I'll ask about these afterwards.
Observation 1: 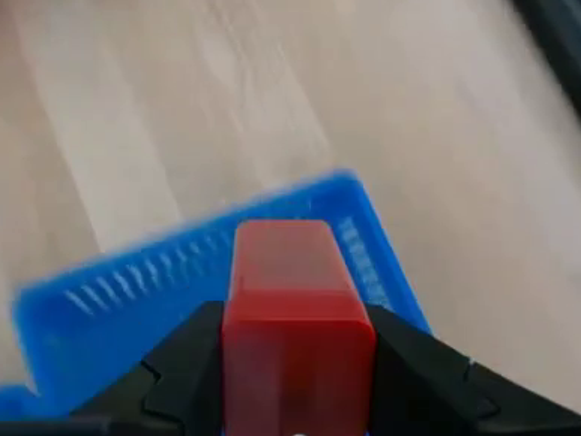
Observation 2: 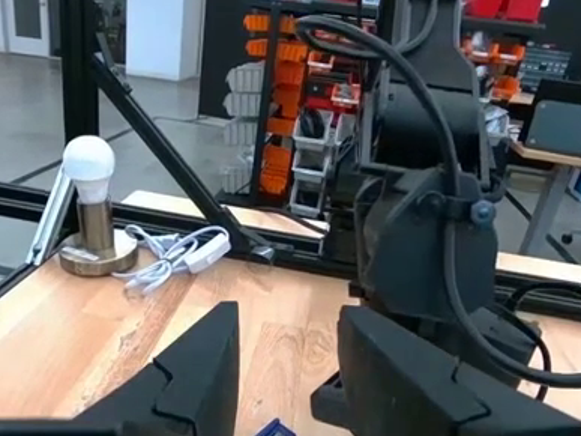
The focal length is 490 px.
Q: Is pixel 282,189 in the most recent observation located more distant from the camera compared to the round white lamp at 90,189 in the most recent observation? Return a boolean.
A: true
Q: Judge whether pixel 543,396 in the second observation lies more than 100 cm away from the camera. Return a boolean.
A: false
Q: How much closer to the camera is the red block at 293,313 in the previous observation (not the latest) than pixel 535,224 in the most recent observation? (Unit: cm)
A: 256 cm
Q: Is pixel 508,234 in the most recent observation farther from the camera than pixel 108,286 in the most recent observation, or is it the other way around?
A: pixel 508,234 in the most recent observation
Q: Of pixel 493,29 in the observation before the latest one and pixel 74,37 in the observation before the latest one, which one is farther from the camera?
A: pixel 493,29 in the observation before the latest one
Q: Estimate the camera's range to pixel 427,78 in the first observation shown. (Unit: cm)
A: 30 cm
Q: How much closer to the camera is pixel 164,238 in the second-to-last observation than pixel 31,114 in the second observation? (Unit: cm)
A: 379 cm
